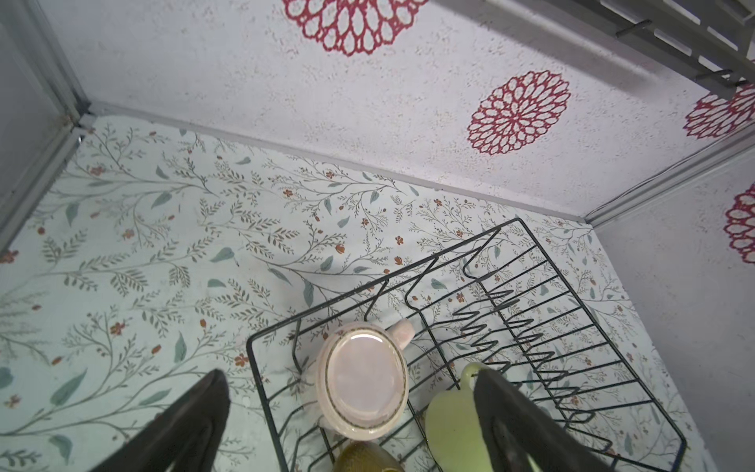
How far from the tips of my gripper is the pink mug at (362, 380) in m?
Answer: 0.140 m
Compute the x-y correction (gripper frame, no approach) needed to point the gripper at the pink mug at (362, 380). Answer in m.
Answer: 0.008 m right, 0.112 m down
